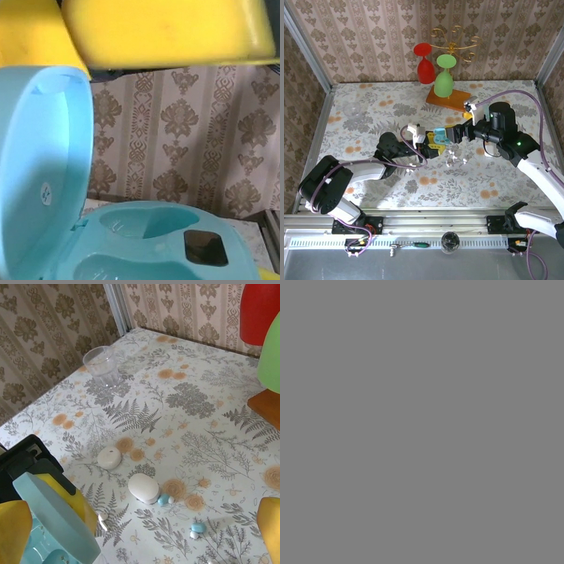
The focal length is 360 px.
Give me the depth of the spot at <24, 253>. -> About 7.0 centimeters from the camera.
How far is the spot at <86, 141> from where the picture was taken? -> 9.3 centimeters or so.
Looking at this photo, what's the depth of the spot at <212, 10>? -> Depth: 6.7 centimeters.
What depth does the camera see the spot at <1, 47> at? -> 15.7 centimeters from the camera.
